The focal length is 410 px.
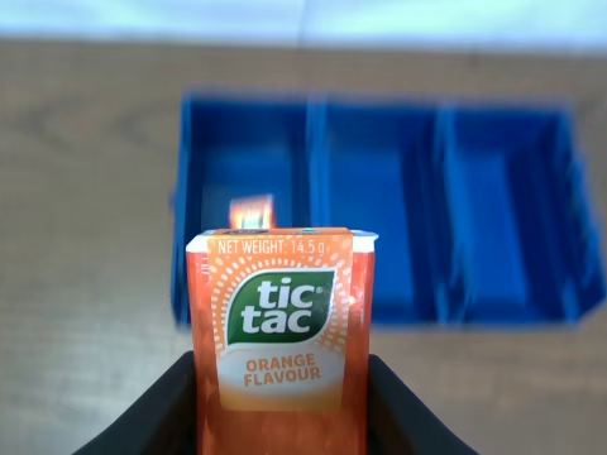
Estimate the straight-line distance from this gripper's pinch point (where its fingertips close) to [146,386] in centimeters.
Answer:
25.7

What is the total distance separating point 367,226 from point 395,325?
0.094 meters

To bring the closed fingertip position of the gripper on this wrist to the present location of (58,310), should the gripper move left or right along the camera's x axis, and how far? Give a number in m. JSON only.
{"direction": "left", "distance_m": 0.190}

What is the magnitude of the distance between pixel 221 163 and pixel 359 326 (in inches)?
12.21

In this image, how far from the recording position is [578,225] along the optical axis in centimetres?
31.7

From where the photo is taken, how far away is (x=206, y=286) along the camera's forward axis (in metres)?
0.080

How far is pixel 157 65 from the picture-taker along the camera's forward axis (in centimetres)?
39.4

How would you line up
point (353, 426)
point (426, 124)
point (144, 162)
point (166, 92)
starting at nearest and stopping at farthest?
point (353, 426) < point (426, 124) < point (144, 162) < point (166, 92)

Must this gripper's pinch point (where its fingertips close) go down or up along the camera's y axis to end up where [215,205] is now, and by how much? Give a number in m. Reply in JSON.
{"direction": "up", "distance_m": 0.056}

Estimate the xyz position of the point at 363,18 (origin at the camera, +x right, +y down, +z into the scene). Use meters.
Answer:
(0.054, -0.191, 0.377)

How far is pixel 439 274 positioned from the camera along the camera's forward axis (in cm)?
31.8

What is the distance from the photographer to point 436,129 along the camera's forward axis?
324 mm

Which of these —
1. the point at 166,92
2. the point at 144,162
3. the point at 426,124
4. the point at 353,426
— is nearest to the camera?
the point at 353,426

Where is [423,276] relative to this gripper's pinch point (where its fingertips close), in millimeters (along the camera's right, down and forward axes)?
(105, 4, 249)

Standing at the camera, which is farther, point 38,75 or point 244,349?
point 38,75

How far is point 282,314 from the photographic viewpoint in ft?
0.263

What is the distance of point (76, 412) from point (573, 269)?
1.260 feet

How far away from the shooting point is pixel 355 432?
0.237 feet

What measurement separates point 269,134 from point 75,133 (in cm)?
18.2

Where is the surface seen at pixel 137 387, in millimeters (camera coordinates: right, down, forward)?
(-129, 124, 307)

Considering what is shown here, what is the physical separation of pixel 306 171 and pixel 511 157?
20.1 centimetres

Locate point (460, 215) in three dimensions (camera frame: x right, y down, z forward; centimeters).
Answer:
(11.1, -0.9, 30.0)

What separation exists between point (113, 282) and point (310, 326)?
294 mm

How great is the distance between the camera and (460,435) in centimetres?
33.5

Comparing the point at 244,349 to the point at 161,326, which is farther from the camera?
the point at 161,326

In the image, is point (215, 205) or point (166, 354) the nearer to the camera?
point (166, 354)

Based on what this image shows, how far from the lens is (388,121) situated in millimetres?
338
